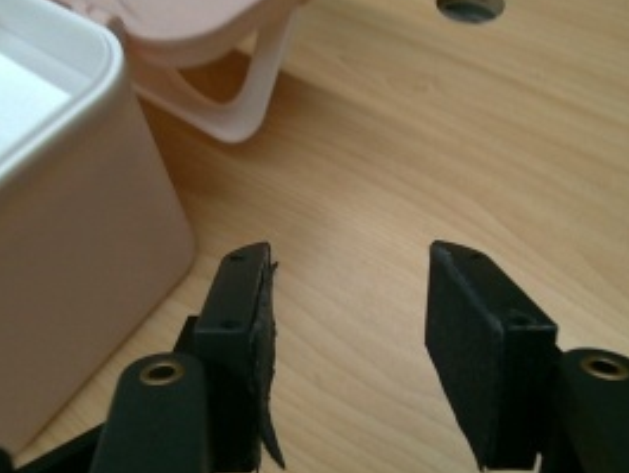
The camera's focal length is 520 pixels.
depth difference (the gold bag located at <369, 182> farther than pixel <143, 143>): gold bag not found
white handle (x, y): <250, 89>
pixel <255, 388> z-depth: 3.0 inches
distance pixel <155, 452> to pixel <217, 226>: 9.6 inches
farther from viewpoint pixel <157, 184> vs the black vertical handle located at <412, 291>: not visible
